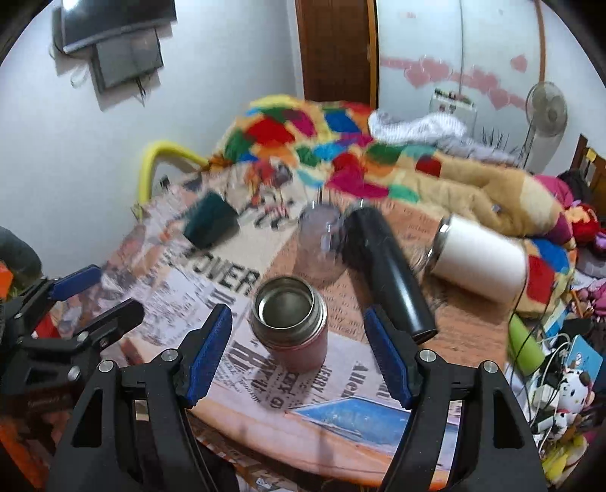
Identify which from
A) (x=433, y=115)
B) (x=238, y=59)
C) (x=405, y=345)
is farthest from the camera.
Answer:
(x=238, y=59)

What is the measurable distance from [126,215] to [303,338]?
4.506 feet

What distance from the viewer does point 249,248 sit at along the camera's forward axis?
37.4 centimetres

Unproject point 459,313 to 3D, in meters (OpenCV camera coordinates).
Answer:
(0.219, 0.085, 0.247)

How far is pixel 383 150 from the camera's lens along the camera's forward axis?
70.0 cm

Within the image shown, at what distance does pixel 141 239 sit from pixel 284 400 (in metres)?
0.507

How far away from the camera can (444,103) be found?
1.164 meters

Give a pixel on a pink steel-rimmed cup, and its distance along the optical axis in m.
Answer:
(292, 326), 0.153 m

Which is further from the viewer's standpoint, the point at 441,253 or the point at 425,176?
the point at 425,176

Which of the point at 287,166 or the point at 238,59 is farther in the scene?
the point at 238,59

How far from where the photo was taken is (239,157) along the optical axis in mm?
710

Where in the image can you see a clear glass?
(320, 242)

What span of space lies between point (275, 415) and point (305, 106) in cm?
103.7

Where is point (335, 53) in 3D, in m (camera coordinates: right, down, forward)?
(0.440, -2.186, 1.897)

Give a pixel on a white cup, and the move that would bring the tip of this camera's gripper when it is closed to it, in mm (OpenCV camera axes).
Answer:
(479, 259), offset (221, -25, 89)

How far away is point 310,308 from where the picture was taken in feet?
0.517

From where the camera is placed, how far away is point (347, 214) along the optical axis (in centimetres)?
33.0

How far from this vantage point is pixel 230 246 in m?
0.384

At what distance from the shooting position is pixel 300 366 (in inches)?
8.11

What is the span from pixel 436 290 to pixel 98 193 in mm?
1403

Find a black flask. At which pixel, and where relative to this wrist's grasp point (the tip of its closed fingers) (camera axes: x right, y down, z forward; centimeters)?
(390,273), offset (10.3, -1.2, 11.1)
